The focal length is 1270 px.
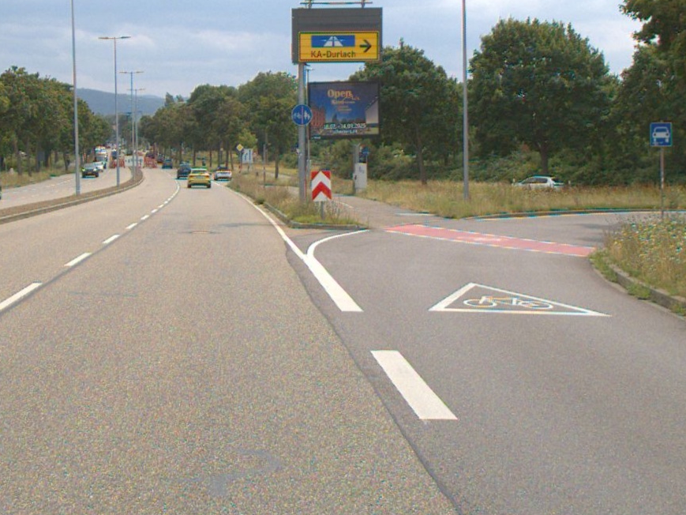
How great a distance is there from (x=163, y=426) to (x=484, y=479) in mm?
2039

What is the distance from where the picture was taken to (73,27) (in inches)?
2272

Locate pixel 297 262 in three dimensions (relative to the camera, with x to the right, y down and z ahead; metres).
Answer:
(-0.75, 0.07, 20.73)

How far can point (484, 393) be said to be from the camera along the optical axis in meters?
8.97

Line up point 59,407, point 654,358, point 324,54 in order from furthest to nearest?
point 324,54 > point 654,358 > point 59,407

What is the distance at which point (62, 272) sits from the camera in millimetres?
18097

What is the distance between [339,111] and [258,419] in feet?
190

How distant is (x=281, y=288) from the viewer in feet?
52.8

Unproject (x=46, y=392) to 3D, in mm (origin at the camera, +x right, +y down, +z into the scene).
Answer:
(-2012, 876, 8599)

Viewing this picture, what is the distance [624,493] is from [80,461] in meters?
2.68

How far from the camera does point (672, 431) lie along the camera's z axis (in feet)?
25.9

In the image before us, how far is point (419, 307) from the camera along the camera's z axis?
14289 millimetres

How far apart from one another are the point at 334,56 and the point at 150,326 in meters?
25.2

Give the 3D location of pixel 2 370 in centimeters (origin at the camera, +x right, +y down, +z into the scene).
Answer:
(-256, 81, 947)

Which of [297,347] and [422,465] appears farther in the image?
[297,347]

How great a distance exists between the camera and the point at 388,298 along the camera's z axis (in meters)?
15.3

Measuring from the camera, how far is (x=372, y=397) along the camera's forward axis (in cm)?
877

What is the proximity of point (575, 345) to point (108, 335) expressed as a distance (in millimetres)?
4163

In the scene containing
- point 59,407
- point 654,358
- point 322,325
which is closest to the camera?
point 59,407

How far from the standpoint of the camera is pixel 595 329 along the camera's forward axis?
1281 centimetres

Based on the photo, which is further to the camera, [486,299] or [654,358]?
[486,299]

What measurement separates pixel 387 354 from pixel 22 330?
11.4 ft

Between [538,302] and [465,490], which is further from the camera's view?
[538,302]
